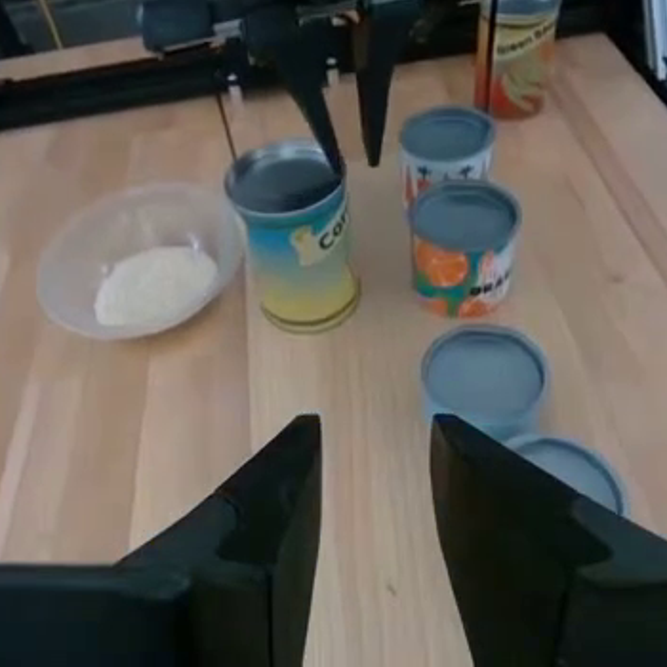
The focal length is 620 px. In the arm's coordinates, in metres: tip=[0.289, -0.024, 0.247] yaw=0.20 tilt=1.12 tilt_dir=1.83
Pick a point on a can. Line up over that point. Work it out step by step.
Can: pixel (282, 181)
Spot straight below the gripper: below the picture
Gap right in the picture ~ -0.040 m
Gap up in the picture ~ 0.231 m
Picture right, in the arm's axes = (cos(yaw), sin(yaw)) = (cos(0.20), sin(0.20)) = (0.980, 0.199)
Picture up, in the arm's axes = (-sin(yaw), cos(yaw)) = (-0.199, 0.980)
Move = gap right * picture right + gap up * picture up = -0.040 * (0.980, 0.199) + 0.231 * (-0.199, 0.980) = (-0.085, 0.218) m
Goal = tip + move = (0.289, -0.024) + (-0.085, 0.218) = (0.204, 0.194) m
Distance to move = sqrt((-0.085)**2 + 0.218**2) = 0.234 m
Lined up before moving (within 0.02 m)? 0.234 >= 0.02, so no
